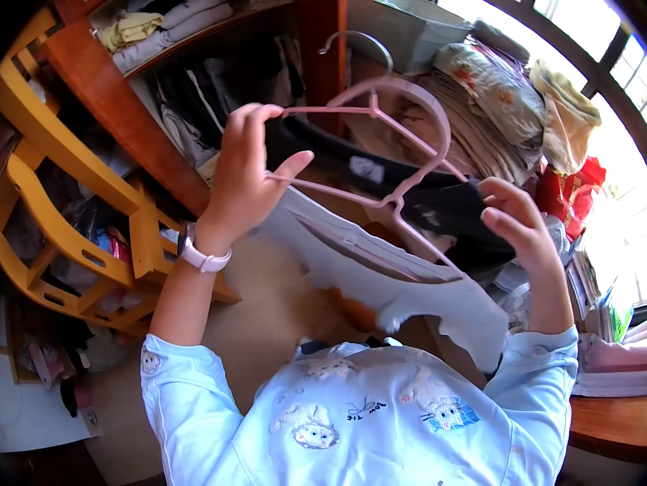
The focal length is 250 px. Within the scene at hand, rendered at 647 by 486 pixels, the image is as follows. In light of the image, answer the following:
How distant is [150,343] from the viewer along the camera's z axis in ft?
0.723

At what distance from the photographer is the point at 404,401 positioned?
0.221m

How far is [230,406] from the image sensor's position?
24.7 cm

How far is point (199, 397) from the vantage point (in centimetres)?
20.6

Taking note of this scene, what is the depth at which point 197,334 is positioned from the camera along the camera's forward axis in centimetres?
26.3

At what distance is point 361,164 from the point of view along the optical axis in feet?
0.943

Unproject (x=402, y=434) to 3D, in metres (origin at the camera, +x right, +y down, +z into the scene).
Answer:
(0.077, 0.183, 0.176)

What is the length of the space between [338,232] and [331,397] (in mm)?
196

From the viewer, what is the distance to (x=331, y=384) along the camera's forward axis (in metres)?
0.278

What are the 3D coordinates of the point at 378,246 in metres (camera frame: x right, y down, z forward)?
(0.058, 0.003, 0.258)

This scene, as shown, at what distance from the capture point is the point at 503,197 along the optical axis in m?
0.185

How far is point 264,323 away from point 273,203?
1.477m

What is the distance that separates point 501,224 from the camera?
166 mm

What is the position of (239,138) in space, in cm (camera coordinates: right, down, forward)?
(-7.6, -9.7, 20.4)

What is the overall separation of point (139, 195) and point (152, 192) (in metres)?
0.151
